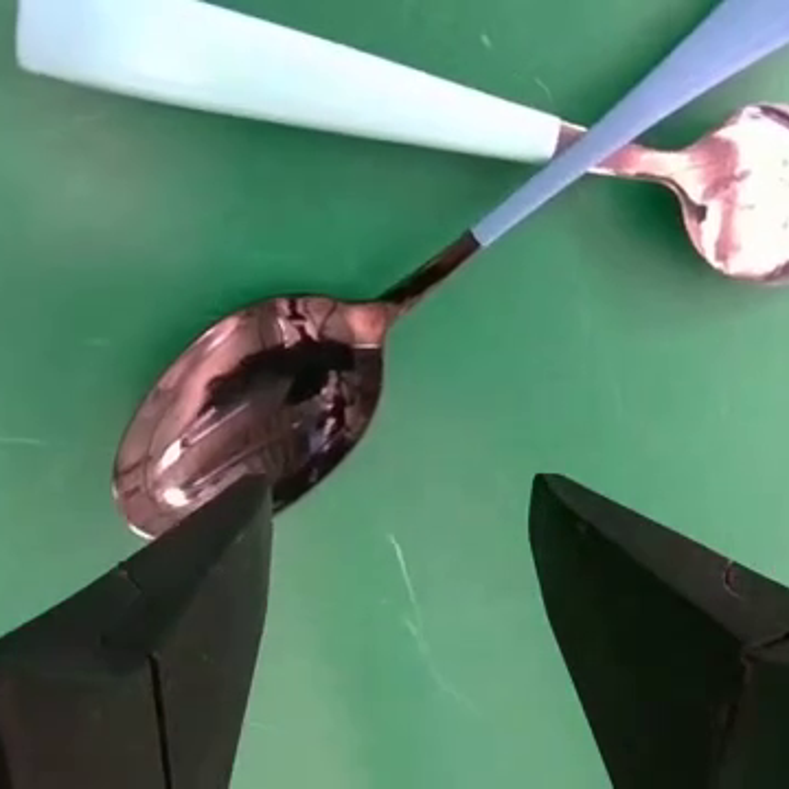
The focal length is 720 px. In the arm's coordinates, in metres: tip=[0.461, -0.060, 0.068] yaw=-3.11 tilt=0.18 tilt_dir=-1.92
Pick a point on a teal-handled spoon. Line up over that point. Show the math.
Teal-handled spoon: pixel (419, 110)
Where the gripper would land: (378, 415)
Offset right in the image ≈ 0.007 m
Offset up in the image ≈ 0.067 m
Image right, in the arm's axes = (cos(yaw), sin(yaw)) = (cos(-3.11), sin(-3.11)) = (-1.000, -0.032)
Image up, in the arm's axes = (-sin(yaw), cos(yaw)) = (0.032, -1.000)
Move = offset right × image right + offset up × image up = 0.007 × (-1.000, -0.032) + 0.067 × (0.032, -1.000) = (-0.005, -0.067) m
Target = tip + move = (0.461, -0.060) + (-0.005, -0.067) = (0.456, -0.127) m
Length of the move = √((-0.005)² + (-0.067)²) = 0.067 m
Lined up before moving (within 0.02 m)? 0.067 ≥ 0.02, so no
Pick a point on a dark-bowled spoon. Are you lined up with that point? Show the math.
Dark-bowled spoon: pixel (257, 428)
Where the gripper would land: (378, 415)
Offset right in the image ≈ -0.027 m
Offset up in the image ≈ 0.003 m
Image right, in the arm's axes = (cos(yaw), sin(yaw)) = (cos(-3.11), sin(-3.11)) = (-1.000, -0.032)
Image up, in the arm's axes = (-sin(yaw), cos(yaw)) = (0.032, -1.000)
Move = offset right × image right + offset up × image up = -0.027 × (-1.000, -0.032) + 0.003 × (0.032, -1.000) = (0.027, -0.002) m
Target = tip + move = (0.461, -0.060) + (0.027, -0.002) = (0.488, -0.062) m
Length of the move = √(0.027² + (-0.002)²) = 0.027 m
Lined up (within 0.02 m)? 0.027 ≥ 0.02, so no
